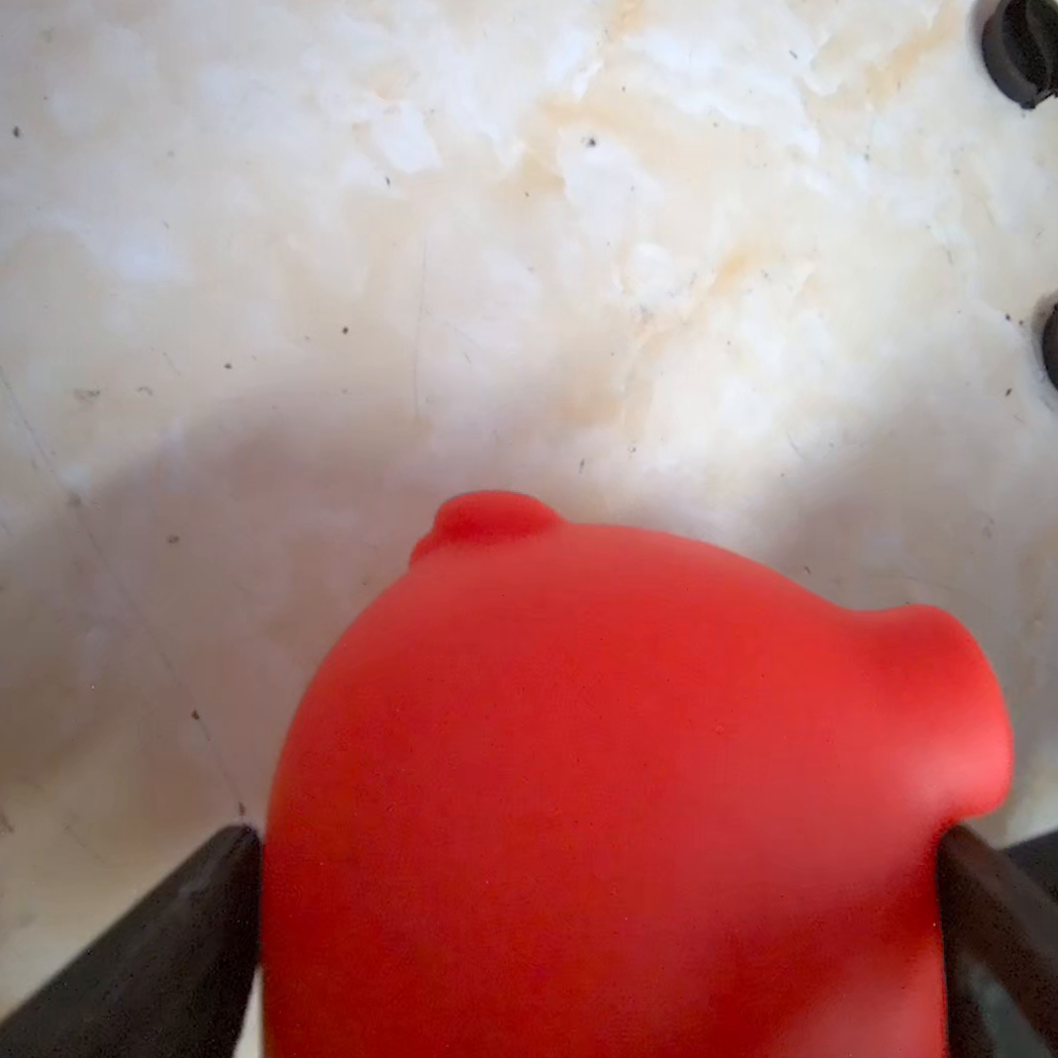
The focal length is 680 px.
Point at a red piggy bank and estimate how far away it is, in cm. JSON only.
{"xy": [628, 773], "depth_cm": 7.4}
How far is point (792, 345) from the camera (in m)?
0.19
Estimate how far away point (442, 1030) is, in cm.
6.8
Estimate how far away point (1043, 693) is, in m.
0.21
